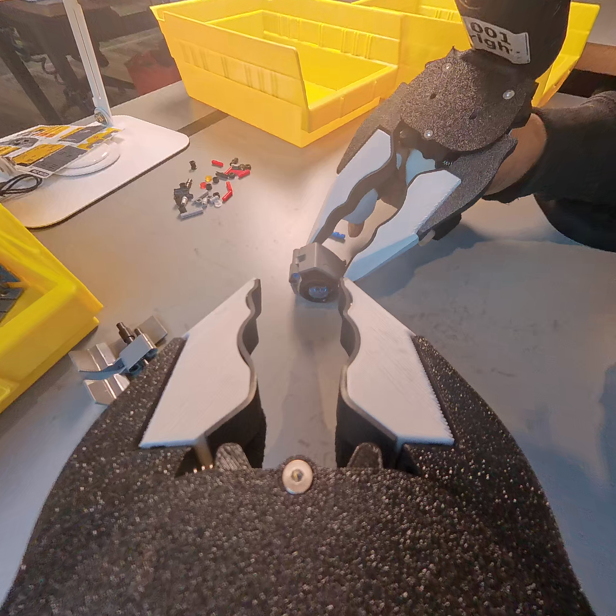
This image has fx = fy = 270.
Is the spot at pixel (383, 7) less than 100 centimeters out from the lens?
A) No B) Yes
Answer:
B) Yes
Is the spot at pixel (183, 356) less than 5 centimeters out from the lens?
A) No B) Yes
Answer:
A) No
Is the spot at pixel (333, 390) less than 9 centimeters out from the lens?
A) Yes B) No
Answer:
B) No
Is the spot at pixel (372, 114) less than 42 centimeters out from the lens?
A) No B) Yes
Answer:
B) Yes
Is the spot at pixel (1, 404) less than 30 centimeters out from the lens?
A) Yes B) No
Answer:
A) Yes
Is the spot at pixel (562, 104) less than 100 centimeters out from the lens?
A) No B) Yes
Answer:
B) Yes
